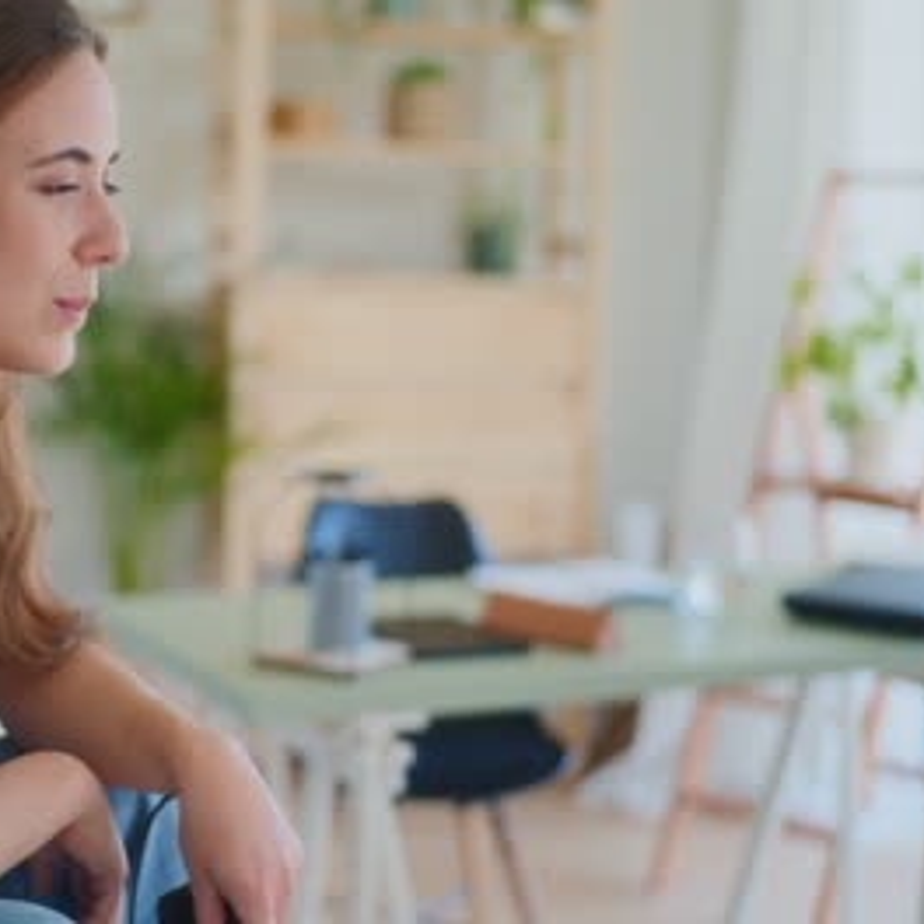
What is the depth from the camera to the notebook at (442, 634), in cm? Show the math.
Opposite edges: (379, 637), (518, 637)
Actual size across the line of sight ≈ 17.7 cm
Size in the image = 518 − 379 = 139 px
Focal length ≈ 1720 px
Depth = focal length × actual size / size in the image = 1720 × 17.7 / 139 = 219.0 cm
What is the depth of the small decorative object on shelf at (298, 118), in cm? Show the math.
Opposite edges: (268, 118), (336, 118)
Actual size across the line of sight ≈ 16.1 cm
Size in the image = 336 − 268 = 68 px
Depth = focal length × actual size / size in the image = 1720 × 16.1 / 68 = 407.2 cm
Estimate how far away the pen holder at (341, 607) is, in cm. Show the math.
Opposite edges: (341, 560), (341, 653)
Actual size across the line of sight ≈ 11.3 cm
Size in the image = 653 − 560 = 93 px
Depth = focal length × actual size / size in the image = 1720 × 11.3 / 93 = 209.0 cm
